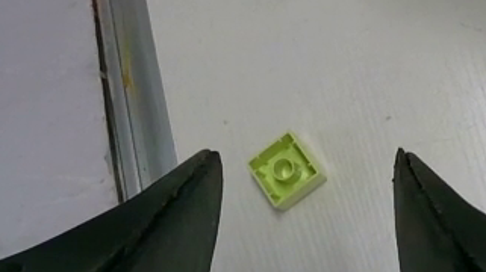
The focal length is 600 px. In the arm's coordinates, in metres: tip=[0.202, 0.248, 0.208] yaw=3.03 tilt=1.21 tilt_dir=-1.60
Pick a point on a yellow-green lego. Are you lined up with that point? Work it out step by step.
Yellow-green lego: pixel (286, 173)
Spot straight below the gripper: (390, 236)
Offset right in the picture ≈ -0.058 m
Offset up in the picture ≈ 0.036 m
Picture right, in the arm's axes = (cos(yaw), sin(yaw)) = (cos(3.03), sin(3.03)) = (-0.994, 0.111)
Picture up, in the arm's axes = (-sin(yaw), cos(yaw)) = (-0.111, -0.994)
Move = offset right × picture right + offset up × picture up = -0.058 × (-0.994, 0.111) + 0.036 × (-0.111, -0.994) = (0.054, -0.042) m
New position = tip + move = (0.202, 0.248) + (0.054, -0.042) = (0.256, 0.206) m
Length of the move = √(0.054² + (-0.042)²) = 0.068 m
Lined up (within 0.02 m)? 0.068 ≥ 0.02, so no
